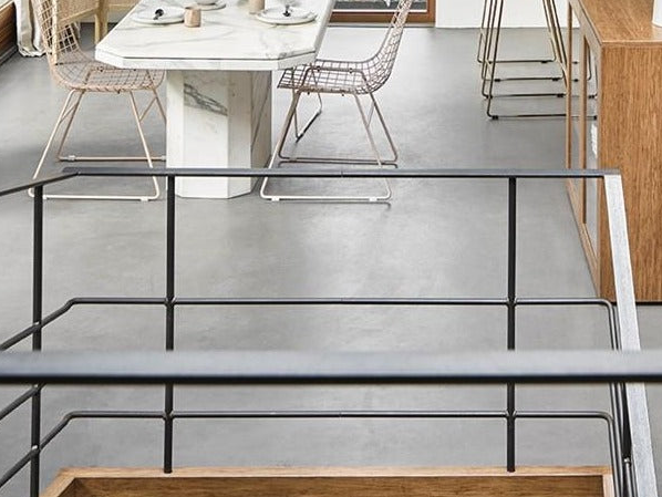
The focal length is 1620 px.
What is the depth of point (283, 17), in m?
6.83
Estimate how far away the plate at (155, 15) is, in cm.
682.4
